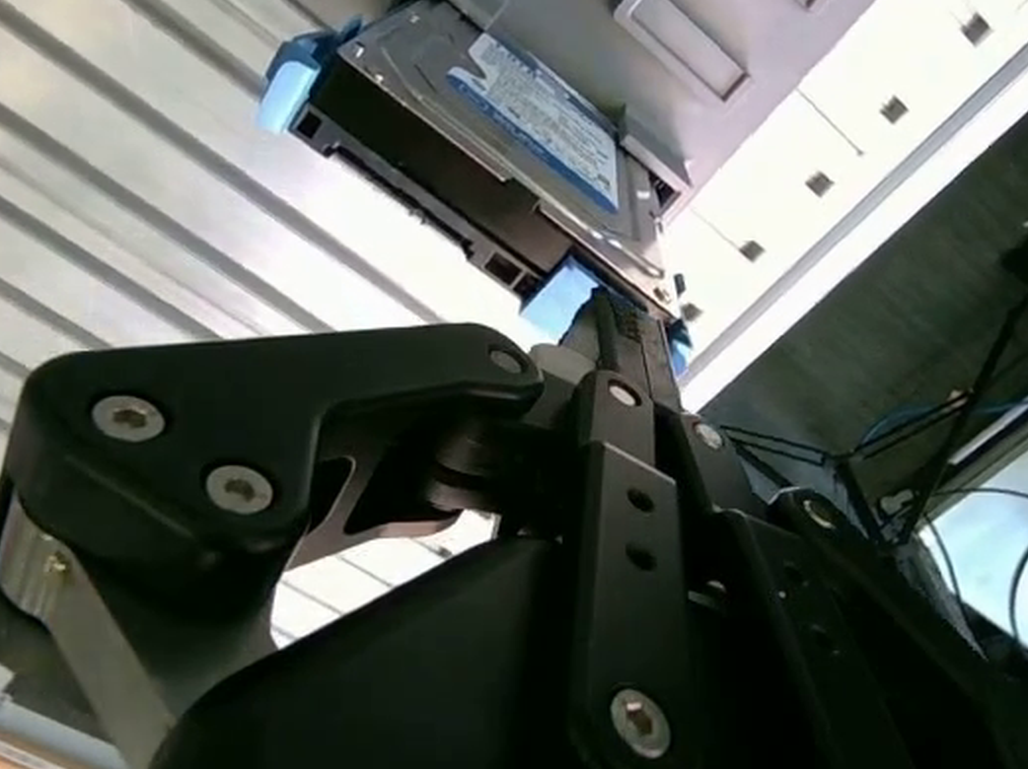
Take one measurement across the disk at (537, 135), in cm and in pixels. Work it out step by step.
True span ≈ 9.6 cm
Endpoints: (384, 16), (655, 226)
Span in the image = √((655 − 384)² + (226 − 16)²) = 343 px
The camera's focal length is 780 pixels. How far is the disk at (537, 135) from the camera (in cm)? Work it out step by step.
Depth = focal length × true span ÷ span in the image = 780 × 9.6 ÷ 343 = 21.8 cm
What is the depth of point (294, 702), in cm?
6.0
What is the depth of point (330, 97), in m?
0.170
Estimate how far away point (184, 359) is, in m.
0.084
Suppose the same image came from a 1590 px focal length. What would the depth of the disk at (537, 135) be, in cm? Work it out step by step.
Depth = focal length × true span ÷ span in the image = 1590 × 9.6 ÷ 343 = 44.5 cm
